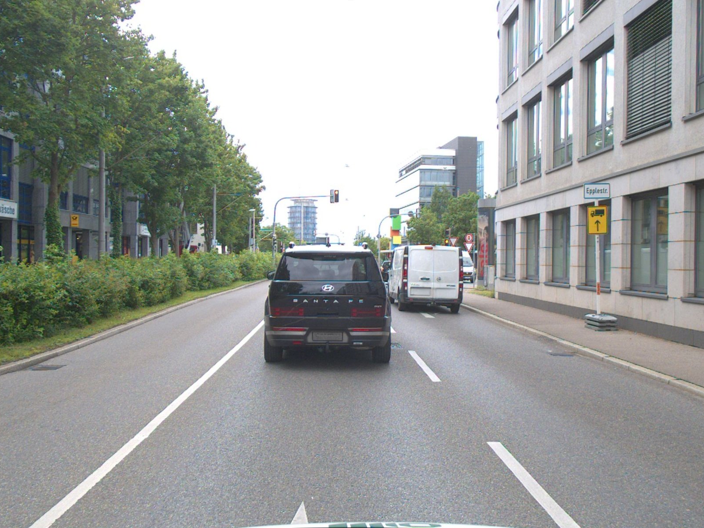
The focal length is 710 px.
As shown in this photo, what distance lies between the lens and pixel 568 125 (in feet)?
65.0

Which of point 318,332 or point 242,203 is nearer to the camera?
point 318,332

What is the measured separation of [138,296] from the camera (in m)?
19.4

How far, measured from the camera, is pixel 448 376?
9.47 m

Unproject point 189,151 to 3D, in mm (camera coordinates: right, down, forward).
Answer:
(-9830, -6506, 42963)

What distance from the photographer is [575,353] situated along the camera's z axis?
12554mm

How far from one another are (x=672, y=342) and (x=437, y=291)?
28.2 feet

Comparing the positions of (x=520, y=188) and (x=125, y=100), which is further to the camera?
(x=125, y=100)

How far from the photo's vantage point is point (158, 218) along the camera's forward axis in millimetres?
45114

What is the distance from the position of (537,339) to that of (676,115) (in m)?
4.88

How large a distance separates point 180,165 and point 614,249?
34670mm

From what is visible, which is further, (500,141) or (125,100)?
(125,100)

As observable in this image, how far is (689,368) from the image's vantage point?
1009cm

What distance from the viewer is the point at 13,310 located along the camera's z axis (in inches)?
448

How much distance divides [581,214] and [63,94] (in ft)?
65.5

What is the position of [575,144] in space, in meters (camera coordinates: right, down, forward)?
(5.87, -2.99, 18.66)

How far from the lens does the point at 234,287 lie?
36.5m

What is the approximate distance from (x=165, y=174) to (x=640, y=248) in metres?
33.0

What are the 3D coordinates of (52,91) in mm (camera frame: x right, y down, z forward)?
(-11668, -6403, 27581)

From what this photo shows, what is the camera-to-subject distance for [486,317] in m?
19.8

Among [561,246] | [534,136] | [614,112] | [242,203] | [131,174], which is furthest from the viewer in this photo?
[242,203]

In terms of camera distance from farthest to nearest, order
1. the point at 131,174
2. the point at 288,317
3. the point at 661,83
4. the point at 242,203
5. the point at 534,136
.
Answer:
the point at 242,203, the point at 131,174, the point at 534,136, the point at 661,83, the point at 288,317

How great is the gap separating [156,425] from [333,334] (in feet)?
10.9
